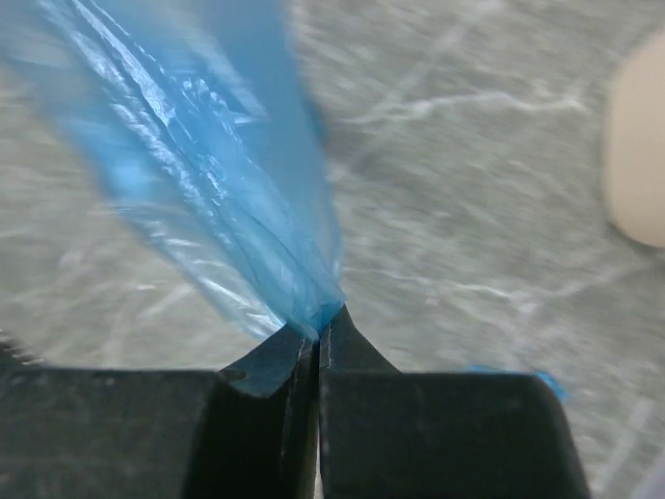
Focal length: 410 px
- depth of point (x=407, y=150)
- About 15.5 inches.
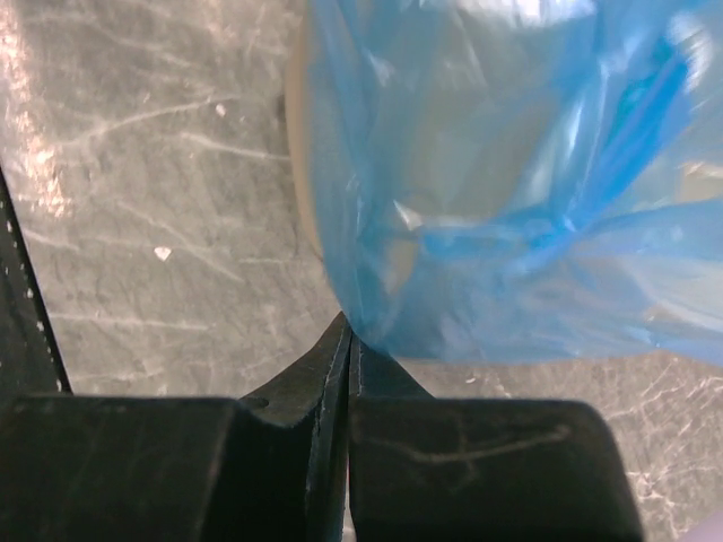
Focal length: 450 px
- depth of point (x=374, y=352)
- About 4.3 inches.
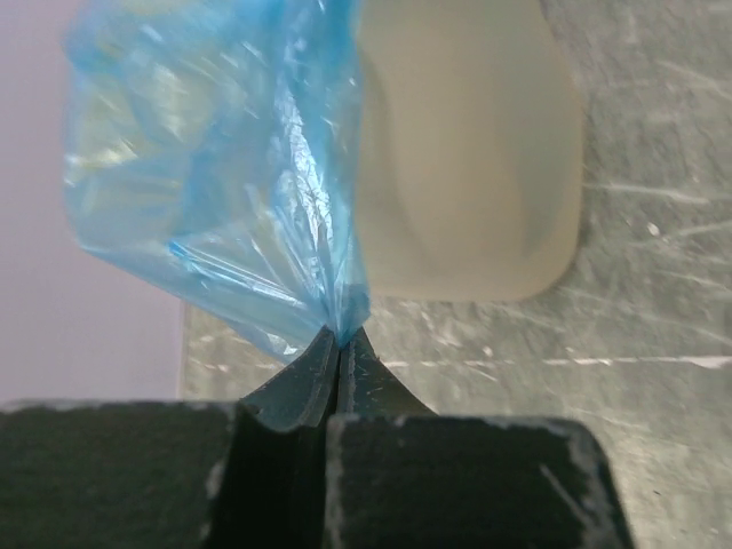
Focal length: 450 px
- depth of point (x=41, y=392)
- About 20.8 inches.
